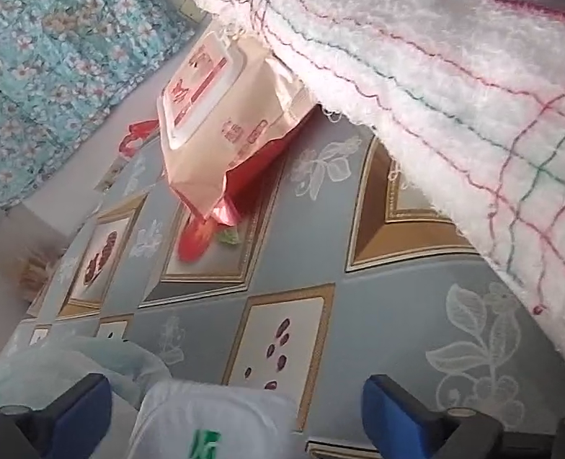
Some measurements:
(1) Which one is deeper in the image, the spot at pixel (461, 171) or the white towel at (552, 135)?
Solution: The spot at pixel (461, 171).
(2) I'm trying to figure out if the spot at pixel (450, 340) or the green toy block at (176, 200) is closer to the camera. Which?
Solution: I can't answer that: there isn't a green toy block in the photo.
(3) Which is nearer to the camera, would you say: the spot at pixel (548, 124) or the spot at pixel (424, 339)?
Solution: The spot at pixel (548, 124).
